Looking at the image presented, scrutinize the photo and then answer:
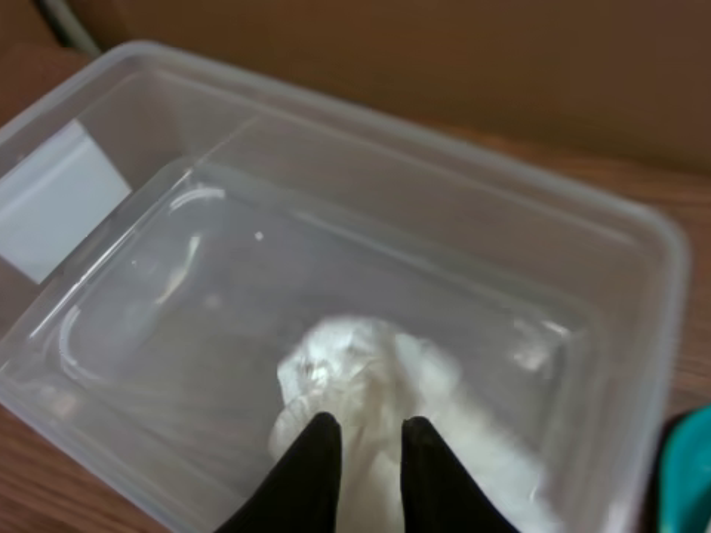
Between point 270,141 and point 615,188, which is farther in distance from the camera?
point 615,188

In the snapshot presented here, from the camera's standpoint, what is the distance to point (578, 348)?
26.8cm

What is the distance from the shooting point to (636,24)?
0.26m

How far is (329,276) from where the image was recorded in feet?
1.02

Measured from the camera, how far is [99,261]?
33.4 cm

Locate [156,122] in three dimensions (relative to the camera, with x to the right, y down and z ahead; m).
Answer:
(-0.134, -0.098, 0.330)

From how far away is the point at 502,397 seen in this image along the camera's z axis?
0.26m

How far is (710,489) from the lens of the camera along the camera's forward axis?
8.75 inches

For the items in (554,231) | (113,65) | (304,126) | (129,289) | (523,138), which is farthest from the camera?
(523,138)

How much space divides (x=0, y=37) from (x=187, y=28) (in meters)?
0.22

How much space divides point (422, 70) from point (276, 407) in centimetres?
25.0

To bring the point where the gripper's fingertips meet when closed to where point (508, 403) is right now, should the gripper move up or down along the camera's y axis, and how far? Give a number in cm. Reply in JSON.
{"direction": "down", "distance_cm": 4.0}

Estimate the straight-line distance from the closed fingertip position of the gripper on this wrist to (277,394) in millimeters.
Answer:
189

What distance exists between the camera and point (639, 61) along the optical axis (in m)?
0.28

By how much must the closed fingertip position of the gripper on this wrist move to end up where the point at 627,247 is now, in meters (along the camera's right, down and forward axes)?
(0.114, -0.042, 0.105)

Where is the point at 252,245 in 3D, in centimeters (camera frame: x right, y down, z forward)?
(-7.0, -1.5, 33.2)

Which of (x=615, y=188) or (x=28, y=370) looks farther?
(x=615, y=188)

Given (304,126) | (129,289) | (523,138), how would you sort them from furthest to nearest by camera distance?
(523,138) → (129,289) → (304,126)

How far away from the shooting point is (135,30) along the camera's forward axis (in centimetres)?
43.2

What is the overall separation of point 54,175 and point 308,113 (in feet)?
0.52

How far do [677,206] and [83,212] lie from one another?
0.39 m

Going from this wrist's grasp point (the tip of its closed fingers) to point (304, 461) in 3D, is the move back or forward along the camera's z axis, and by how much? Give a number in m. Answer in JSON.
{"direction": "back", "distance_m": 0.022}

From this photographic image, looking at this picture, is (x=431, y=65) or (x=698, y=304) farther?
(x=431, y=65)

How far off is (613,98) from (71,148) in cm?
33.8

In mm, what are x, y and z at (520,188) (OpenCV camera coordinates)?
(75, -35, 214)

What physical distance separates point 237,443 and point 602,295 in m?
0.21

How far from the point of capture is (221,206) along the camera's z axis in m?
0.35
